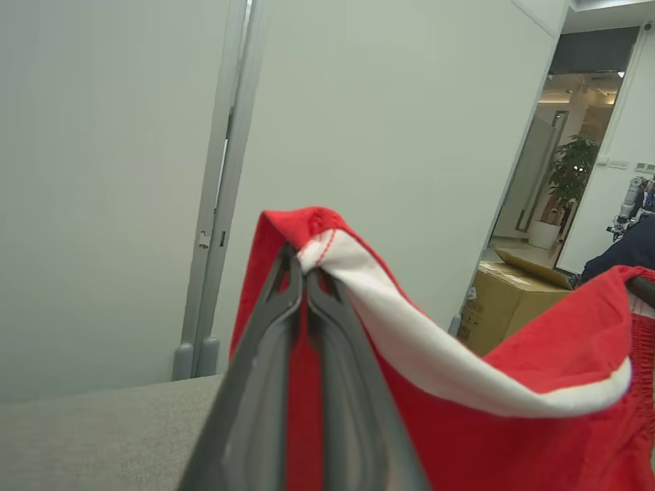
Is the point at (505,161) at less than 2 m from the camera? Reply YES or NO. YES
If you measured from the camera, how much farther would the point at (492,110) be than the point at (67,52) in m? Roughly 0.617 m
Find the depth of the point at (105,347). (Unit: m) Roughly 0.583 m
